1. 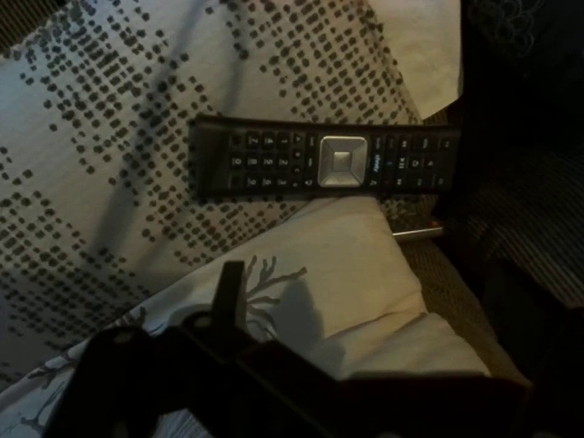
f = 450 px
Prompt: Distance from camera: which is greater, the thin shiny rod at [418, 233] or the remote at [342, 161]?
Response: The thin shiny rod.

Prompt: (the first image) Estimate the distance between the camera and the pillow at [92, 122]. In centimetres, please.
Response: 27.3 cm.

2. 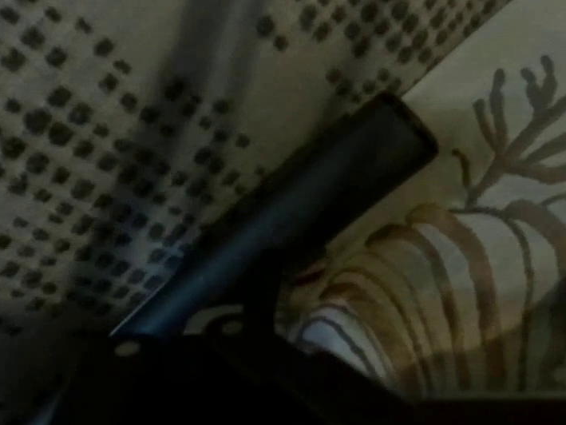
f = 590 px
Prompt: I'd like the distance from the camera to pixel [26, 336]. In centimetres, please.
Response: 18.7 cm.

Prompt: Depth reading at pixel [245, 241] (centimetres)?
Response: 16.9 cm.

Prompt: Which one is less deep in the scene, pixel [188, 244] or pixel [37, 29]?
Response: Pixel [37, 29].

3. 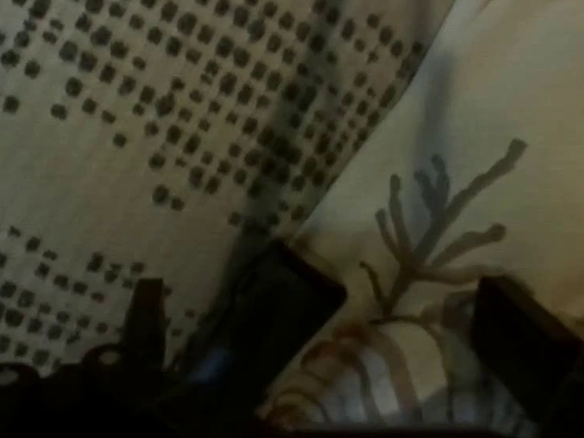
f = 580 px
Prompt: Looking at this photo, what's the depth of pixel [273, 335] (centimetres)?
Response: 18.3 cm.

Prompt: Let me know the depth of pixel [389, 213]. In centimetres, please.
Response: 20.2 cm.

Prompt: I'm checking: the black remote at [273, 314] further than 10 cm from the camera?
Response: Yes.

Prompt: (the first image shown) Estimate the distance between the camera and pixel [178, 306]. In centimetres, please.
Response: 31.4 cm.

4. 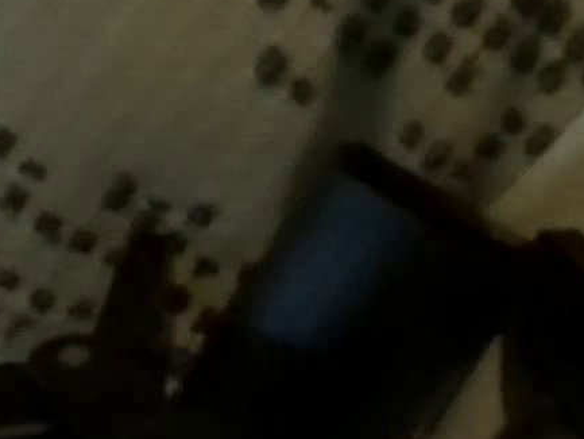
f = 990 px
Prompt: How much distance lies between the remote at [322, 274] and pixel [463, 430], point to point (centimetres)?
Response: 3.8 cm.

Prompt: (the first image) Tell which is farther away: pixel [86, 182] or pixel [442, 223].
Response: Pixel [442, 223].

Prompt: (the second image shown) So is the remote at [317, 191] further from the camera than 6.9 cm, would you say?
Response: Yes.

